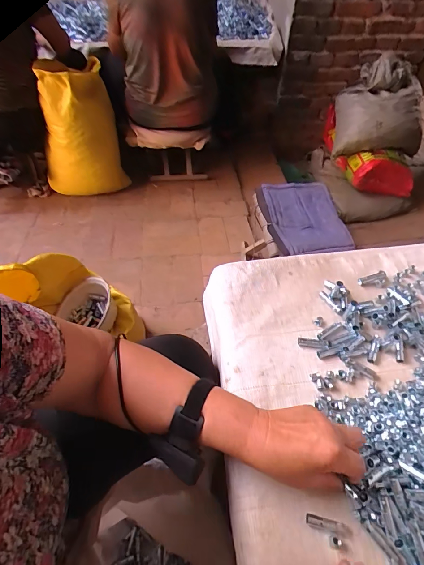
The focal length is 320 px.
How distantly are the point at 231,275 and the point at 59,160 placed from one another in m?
1.14

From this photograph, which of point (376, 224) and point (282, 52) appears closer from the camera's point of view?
point (282, 52)

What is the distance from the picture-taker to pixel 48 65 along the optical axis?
116.5 centimetres

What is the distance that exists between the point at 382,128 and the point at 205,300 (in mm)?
1623

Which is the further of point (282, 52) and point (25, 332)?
point (282, 52)

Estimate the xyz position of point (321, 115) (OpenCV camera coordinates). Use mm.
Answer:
(646, -989, 1904)

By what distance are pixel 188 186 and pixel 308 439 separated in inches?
56.51

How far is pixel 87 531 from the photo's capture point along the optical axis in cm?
53.8

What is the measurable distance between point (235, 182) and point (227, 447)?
157.3 centimetres

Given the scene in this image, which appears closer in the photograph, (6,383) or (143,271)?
(6,383)

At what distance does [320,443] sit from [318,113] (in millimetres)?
2067

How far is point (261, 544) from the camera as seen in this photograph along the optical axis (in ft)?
1.14

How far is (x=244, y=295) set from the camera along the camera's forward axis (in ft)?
1.75

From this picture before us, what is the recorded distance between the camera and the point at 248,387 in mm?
443

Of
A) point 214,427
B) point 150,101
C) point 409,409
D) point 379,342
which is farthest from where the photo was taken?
point 150,101

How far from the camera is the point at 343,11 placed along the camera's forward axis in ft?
5.51

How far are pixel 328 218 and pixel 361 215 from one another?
1.06m

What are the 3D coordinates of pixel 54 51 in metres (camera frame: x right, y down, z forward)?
(-0.603, -0.887, 1.232)

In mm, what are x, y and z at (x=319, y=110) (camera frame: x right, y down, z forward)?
(647, -1032, 1930)

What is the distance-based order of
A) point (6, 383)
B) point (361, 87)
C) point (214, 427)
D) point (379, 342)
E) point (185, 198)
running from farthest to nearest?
point (361, 87) → point (185, 198) → point (379, 342) → point (214, 427) → point (6, 383)

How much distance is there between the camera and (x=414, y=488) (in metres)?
0.36

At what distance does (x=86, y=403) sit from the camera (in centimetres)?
40.0

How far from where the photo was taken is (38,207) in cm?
147.5
